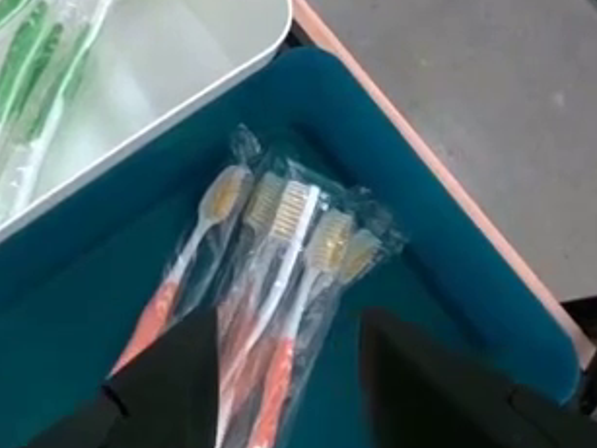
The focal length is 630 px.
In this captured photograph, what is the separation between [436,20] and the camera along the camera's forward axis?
1.376 m

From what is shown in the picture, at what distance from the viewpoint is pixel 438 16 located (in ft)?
4.529

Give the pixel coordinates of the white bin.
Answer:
(187, 43)

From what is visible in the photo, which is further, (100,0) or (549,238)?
(549,238)

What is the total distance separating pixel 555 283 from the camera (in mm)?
1270

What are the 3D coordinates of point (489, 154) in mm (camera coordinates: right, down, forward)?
(378, -138, 1315)

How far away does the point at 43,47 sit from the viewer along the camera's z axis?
0.929 feet

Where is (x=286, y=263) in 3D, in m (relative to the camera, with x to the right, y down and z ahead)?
(-0.006, 0.019, 0.298)

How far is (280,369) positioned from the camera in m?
0.290

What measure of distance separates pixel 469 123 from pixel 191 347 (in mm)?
1305

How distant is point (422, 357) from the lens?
0.085 m

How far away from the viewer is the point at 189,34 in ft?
1.118

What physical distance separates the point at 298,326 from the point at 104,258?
0.099m

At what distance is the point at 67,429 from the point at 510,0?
1.537 meters

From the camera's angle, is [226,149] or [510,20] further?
[510,20]

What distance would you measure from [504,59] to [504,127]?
0.158m

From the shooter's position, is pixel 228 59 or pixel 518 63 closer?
pixel 228 59

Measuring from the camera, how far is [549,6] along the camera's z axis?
57.07 inches

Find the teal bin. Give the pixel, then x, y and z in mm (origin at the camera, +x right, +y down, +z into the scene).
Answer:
(12,371), at (-132, 68, 282)
